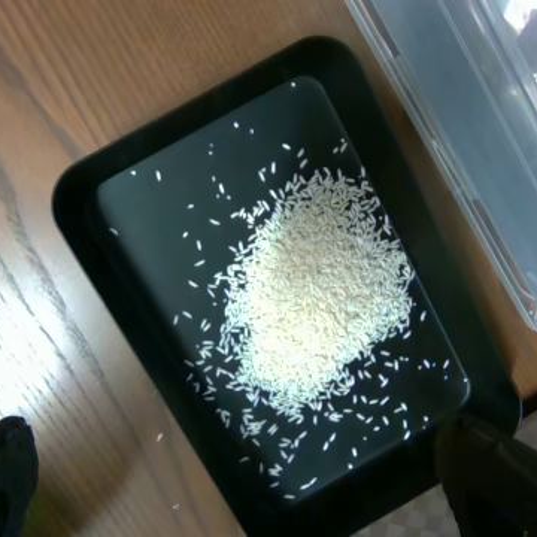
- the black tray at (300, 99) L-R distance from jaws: 1.6 inches right.
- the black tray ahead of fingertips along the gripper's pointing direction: 9.6 inches.
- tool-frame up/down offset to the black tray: 1.4 inches up.
